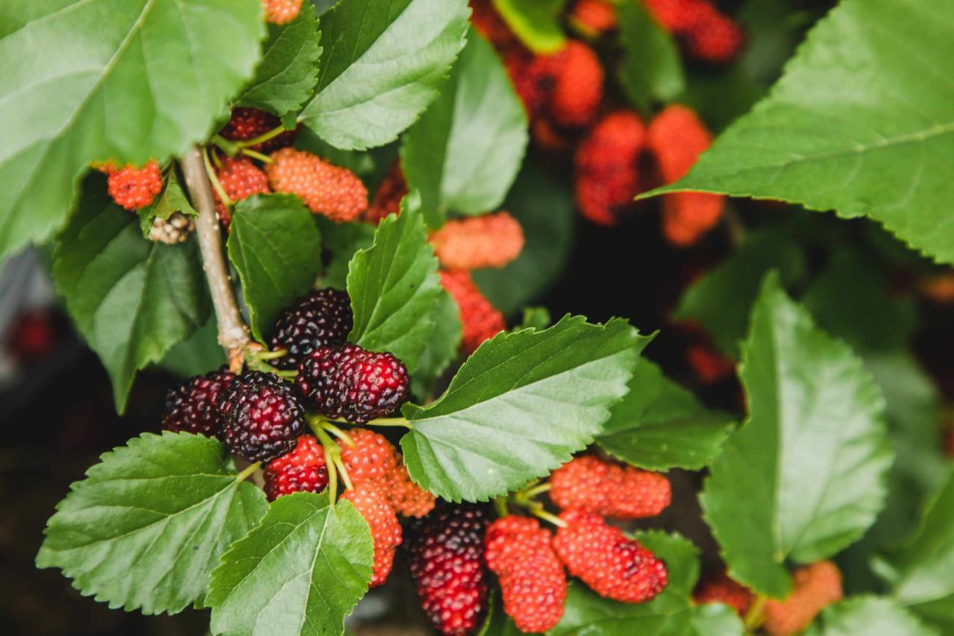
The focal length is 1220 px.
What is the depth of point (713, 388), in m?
0.326
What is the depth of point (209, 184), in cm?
19.5
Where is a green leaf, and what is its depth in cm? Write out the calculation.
Location: (797, 449)
Edges: (780, 595), (806, 312)
Size in pixels = √((806 - 780)² + (595 - 312)²) = 284 px
Real size ≈ 5.8 cm
Distance from the camera = focal length · real size / size in pixels = 1220 · 5.8 / 284 = 24.9 cm
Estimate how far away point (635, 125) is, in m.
0.293
